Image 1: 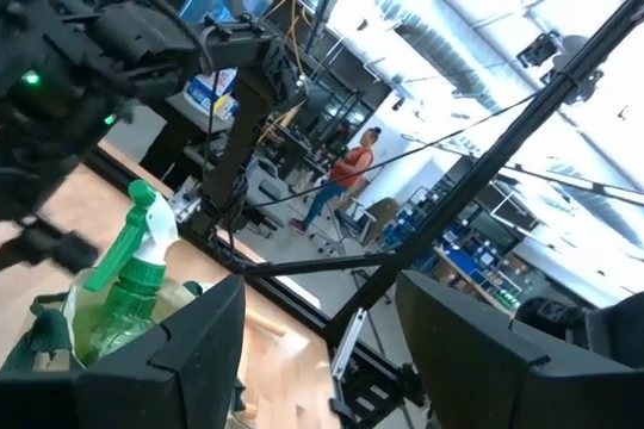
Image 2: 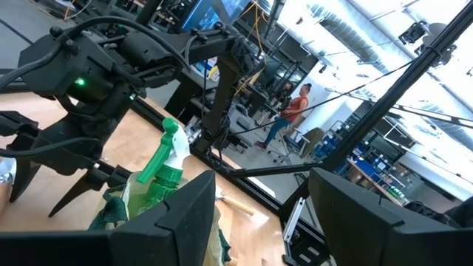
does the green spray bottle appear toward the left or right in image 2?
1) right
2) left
2

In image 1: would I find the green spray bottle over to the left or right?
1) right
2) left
2

